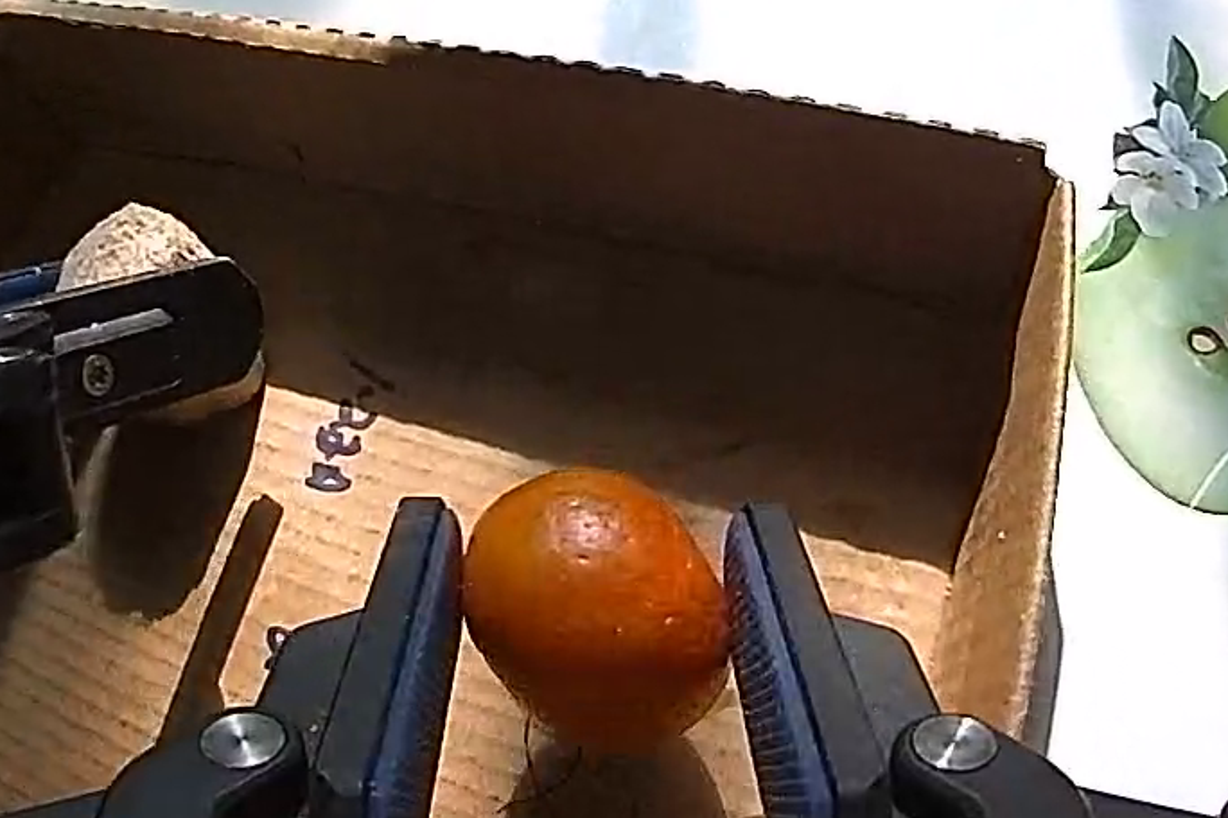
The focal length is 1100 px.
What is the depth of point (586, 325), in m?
0.169
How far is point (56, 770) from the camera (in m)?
0.144
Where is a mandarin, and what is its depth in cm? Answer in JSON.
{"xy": [595, 605], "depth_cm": 10.4}
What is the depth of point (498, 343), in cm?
17.1
